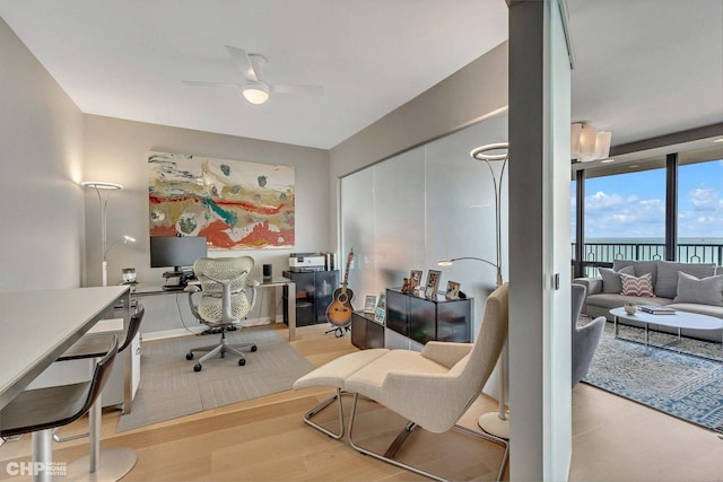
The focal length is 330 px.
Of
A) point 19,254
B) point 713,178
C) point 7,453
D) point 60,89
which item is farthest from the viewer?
point 713,178

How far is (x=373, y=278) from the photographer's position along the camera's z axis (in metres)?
3.98

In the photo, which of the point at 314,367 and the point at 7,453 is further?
the point at 314,367

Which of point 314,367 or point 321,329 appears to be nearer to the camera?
point 314,367

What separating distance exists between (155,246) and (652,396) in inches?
183

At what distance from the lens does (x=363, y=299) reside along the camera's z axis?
424 cm

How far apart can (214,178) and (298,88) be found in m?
2.24

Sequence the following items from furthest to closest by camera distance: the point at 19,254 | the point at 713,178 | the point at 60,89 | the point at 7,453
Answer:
the point at 713,178 > the point at 60,89 > the point at 19,254 > the point at 7,453

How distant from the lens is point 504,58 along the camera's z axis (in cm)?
214

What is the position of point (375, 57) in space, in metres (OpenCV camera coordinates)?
(0.10, -1.35, 2.41)

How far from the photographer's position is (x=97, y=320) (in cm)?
127

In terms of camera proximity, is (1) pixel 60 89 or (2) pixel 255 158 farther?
(2) pixel 255 158

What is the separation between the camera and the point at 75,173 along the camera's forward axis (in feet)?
10.8

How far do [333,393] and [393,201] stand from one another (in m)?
2.00

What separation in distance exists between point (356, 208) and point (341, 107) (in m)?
1.39

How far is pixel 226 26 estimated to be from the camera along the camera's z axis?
6.81 ft

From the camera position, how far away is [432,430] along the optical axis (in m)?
1.60

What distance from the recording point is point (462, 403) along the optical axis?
1.55m

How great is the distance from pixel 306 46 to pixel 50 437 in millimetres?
2456

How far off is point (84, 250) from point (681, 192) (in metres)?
7.29

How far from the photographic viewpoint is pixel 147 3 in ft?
6.16

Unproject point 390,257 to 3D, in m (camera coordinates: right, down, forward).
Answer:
(0.32, 0.19, 3.63)

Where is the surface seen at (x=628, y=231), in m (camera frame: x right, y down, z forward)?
(4.28, -0.14, 5.24)
